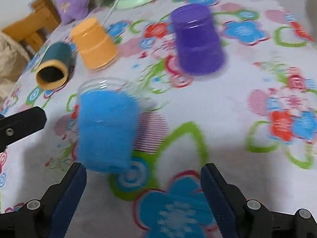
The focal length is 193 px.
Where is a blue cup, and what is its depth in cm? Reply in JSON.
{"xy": [106, 133], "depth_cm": 17.3}
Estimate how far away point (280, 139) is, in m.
0.155
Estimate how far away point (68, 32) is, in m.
0.544
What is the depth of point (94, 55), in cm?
30.2
